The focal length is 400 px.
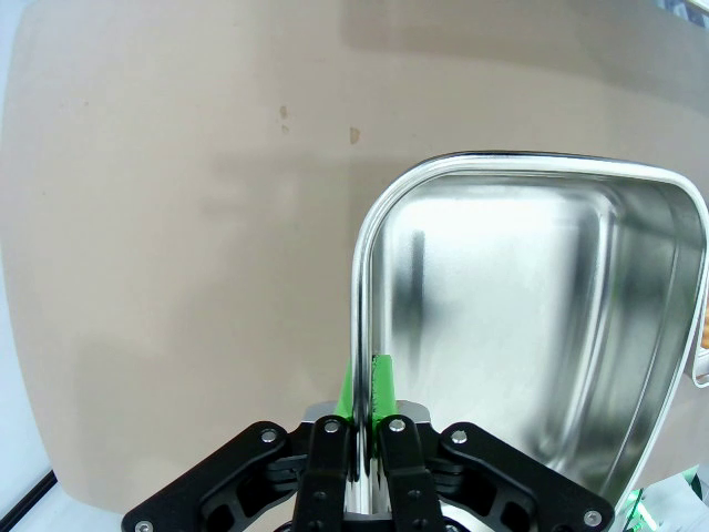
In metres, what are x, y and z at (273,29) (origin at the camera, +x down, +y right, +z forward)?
(-0.197, -0.066, 0.282)

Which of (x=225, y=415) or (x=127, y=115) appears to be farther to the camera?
(x=225, y=415)

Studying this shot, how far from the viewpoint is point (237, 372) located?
0.33 meters

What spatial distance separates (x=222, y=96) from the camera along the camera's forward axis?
291 millimetres

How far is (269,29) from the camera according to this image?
0.28m

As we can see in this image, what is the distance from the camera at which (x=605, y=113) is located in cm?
29.9

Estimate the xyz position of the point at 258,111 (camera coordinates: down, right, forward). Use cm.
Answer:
(-12.7, -7.5, 29.4)

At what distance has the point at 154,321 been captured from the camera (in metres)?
0.32

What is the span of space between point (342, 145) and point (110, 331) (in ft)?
0.88

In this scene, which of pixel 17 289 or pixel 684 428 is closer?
pixel 17 289

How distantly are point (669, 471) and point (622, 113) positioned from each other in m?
0.47

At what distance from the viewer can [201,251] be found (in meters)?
0.31

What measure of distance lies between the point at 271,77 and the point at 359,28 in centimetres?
8.1

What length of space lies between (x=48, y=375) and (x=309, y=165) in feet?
1.15

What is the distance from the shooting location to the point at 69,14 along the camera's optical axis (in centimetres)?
26.6

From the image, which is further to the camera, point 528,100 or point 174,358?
point 174,358

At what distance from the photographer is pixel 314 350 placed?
1.080 feet

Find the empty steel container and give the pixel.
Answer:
(532, 331)
